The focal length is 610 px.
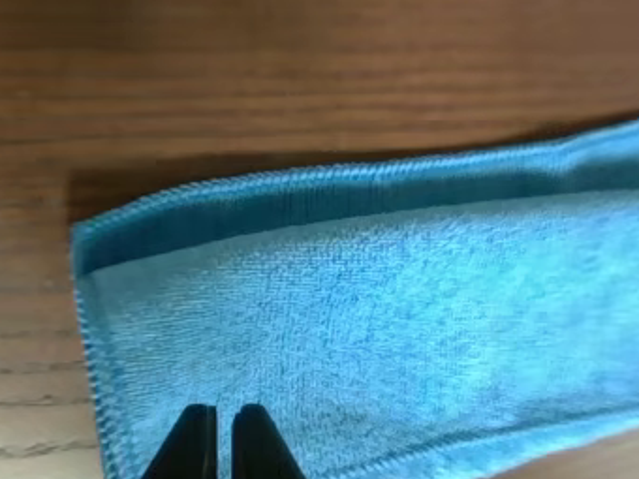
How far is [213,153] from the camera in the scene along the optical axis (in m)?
0.178

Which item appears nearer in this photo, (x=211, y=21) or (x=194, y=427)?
(x=194, y=427)

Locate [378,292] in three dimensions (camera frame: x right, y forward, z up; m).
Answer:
(0.017, 0.196, -0.016)

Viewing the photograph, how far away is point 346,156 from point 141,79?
0.229 feet

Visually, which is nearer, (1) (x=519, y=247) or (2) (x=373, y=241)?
(2) (x=373, y=241)

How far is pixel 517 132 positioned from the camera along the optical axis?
0.756 feet

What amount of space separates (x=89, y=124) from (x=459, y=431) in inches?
6.44

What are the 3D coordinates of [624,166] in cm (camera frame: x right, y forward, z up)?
(11.4, 25.0, 2.8)

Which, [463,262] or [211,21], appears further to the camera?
[463,262]

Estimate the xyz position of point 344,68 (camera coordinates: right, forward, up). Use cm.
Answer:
(0.7, 19.4, 5.4)

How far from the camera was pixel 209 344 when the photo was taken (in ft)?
0.575

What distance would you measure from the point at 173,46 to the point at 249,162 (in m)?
0.041

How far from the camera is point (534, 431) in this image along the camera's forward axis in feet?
0.805

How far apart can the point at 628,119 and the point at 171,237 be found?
7.33 inches

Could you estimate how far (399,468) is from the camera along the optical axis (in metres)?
0.218

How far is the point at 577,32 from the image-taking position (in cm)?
23.6

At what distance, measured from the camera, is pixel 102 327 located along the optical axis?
16.2cm

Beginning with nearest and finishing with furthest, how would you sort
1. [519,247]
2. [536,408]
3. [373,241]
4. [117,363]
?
[117,363], [373,241], [519,247], [536,408]

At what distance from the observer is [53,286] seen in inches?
6.37

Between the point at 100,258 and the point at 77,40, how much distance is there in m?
0.060

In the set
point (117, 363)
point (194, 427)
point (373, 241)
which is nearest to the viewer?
point (194, 427)

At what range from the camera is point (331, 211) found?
0.194 m

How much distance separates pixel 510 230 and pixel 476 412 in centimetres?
6.7
